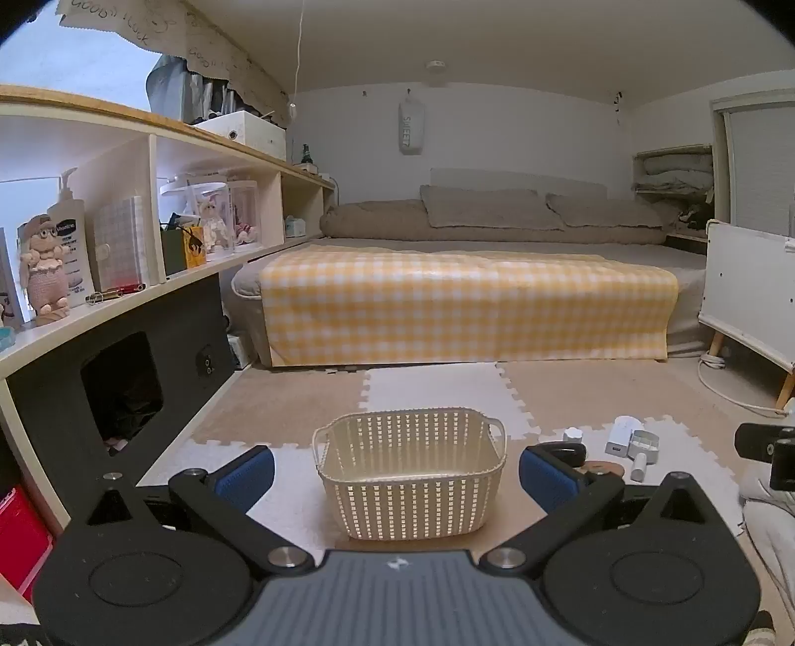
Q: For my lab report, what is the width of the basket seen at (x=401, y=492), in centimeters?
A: about 17.2cm
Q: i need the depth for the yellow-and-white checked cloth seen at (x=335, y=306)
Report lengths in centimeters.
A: about 75.5cm
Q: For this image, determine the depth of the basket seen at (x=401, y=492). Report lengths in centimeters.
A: about 33.2cm
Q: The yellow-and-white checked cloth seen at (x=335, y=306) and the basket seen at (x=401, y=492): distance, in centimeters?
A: about 50.2cm
